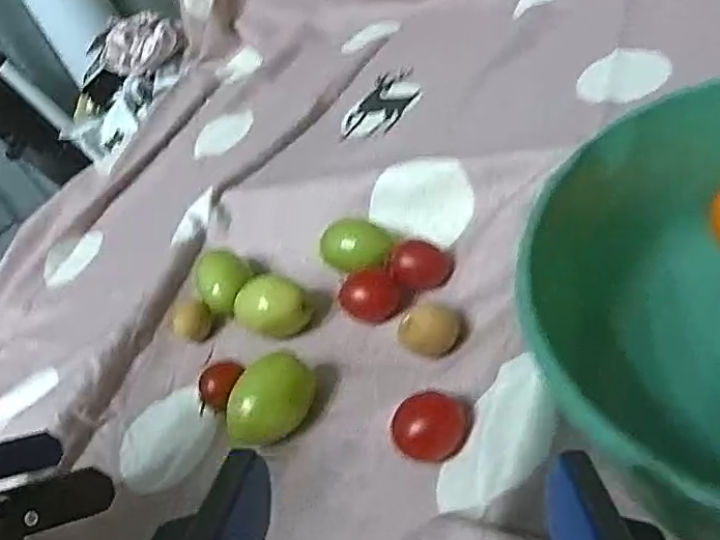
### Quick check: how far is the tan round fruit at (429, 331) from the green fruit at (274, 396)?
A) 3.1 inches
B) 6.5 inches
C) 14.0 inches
A)

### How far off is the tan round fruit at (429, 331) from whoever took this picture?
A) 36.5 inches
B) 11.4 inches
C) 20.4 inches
B)

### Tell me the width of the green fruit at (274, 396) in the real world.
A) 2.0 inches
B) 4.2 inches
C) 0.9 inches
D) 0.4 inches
A)

